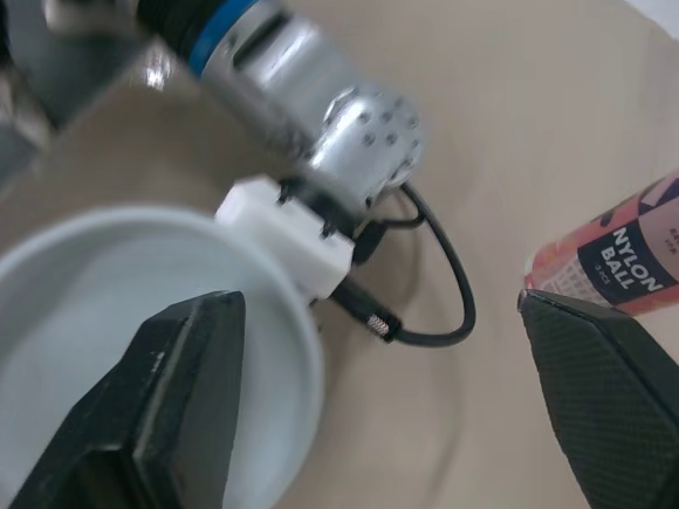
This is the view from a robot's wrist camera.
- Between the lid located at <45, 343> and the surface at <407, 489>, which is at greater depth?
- The surface at <407, 489>.
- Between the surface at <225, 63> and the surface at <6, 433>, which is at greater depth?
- The surface at <225, 63>.
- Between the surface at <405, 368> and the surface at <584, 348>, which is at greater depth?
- The surface at <405, 368>.
